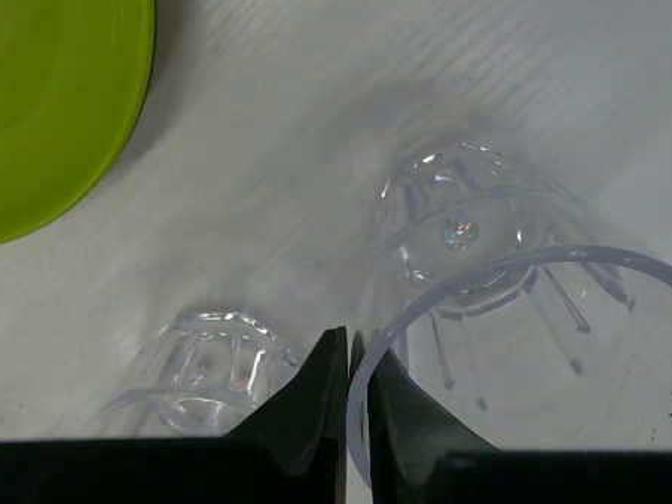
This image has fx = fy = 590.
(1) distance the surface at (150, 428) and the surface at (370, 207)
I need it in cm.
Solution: 12.6
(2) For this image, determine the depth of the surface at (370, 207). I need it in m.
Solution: 0.206
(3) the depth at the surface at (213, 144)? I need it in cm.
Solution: 19.6
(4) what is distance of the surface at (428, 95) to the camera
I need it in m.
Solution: 0.189
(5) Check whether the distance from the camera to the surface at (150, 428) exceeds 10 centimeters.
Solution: Yep
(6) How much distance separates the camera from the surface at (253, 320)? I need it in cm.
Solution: 22.6
